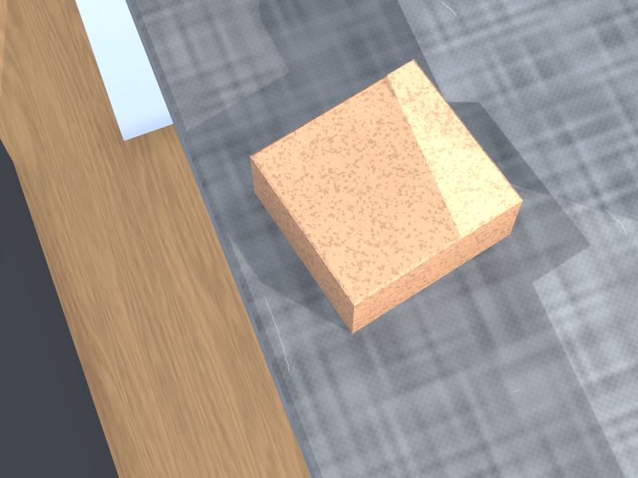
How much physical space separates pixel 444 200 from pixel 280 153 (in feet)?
0.18

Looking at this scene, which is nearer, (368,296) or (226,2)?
(368,296)

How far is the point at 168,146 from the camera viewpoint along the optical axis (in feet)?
4.59

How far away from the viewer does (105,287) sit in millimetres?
1342

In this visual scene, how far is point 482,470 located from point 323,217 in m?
0.09

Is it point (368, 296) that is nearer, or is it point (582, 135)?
point (368, 296)

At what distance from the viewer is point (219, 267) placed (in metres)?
1.35

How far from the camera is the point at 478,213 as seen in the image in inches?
15.81

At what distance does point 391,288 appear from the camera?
401mm

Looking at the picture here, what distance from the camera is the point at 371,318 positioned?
0.42 metres

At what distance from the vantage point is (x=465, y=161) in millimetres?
408

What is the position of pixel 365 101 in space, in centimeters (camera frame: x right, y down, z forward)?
(1.5, -4.5, 41.6)

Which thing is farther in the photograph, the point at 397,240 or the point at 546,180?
the point at 546,180

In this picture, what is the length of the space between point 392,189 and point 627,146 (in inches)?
3.70

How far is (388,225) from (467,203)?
0.03m

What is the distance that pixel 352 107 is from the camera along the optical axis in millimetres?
415

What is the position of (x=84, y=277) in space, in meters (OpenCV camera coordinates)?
(-0.247, 0.041, 1.346)
